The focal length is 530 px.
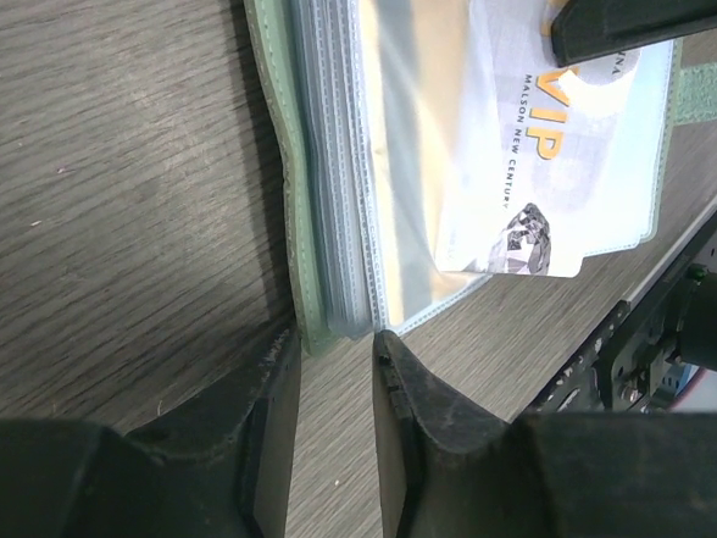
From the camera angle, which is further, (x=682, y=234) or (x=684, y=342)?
(x=682, y=234)

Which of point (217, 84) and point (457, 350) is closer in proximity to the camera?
point (217, 84)

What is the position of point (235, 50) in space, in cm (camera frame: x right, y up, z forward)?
(-2.9, 5.1, 12.2)

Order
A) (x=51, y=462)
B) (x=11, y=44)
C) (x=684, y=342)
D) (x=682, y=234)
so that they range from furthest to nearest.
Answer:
(x=682, y=234)
(x=684, y=342)
(x=11, y=44)
(x=51, y=462)

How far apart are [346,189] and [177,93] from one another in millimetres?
45

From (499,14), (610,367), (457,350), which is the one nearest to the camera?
(499,14)

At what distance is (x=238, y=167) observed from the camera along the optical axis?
0.423 feet

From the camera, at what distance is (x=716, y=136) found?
36.2 cm

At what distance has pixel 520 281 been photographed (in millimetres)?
230

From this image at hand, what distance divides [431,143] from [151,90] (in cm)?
7.0

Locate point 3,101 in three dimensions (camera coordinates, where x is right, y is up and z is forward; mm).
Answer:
(-65, 31, 94)

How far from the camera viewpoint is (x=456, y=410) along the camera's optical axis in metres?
0.084

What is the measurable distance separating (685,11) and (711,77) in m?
0.033

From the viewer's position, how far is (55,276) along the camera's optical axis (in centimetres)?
10.6

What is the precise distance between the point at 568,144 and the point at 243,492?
14.1 cm

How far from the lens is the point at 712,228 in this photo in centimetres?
37.6

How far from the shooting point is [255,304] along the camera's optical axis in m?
0.141

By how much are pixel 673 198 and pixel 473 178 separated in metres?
0.243

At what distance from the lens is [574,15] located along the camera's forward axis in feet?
0.471

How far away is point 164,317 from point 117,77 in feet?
0.177

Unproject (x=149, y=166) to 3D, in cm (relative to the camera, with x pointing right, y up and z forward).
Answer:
(-4.6, 2.3, 11.4)

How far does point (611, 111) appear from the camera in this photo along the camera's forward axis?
0.164 metres

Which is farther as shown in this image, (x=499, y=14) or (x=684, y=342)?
(x=684, y=342)
